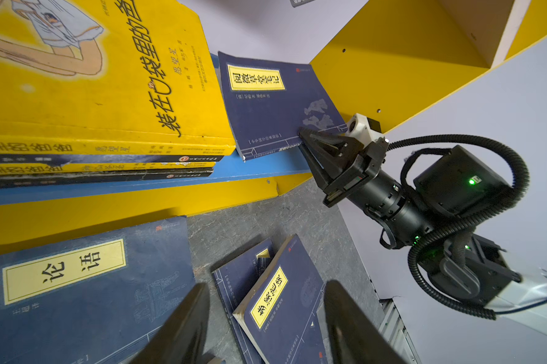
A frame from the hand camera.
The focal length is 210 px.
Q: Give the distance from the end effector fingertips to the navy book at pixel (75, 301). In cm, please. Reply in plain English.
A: I estimate 23.3 cm.
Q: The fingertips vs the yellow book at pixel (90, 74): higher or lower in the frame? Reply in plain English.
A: The fingertips are lower in the frame.
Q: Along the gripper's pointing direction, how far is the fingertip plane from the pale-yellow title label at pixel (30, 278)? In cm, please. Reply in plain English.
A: 7.1 cm more.
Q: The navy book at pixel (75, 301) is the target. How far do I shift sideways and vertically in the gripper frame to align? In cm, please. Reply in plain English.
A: Aligning the claw with the navy book at pixel (75, 301) in gripper coordinates takes 19.0 cm to the left and 11.3 cm down.
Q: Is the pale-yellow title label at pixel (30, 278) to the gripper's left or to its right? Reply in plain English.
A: I'd say left.
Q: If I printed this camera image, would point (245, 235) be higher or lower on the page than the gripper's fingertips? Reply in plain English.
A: Point (245, 235) is higher in the camera image.
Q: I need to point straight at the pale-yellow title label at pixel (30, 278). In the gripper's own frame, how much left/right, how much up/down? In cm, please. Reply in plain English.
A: The gripper should go 21.8 cm to the left and 8.0 cm down.
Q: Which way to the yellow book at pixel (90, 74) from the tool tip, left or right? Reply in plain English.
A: Going by the photo, left.
